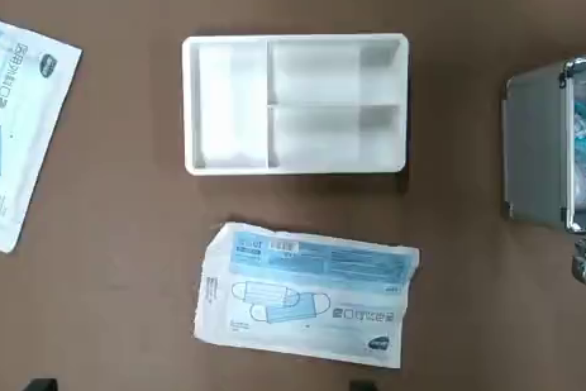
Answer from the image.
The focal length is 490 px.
breadth of the flat mask packet at 306,291: 5.6 inches
viewer distance to the flat mask packet at 306,291: 22.1 inches
est. length of the flat mask packet at 306,291: 9.5 inches
range to the cream partition at 296,105: 21.4 inches
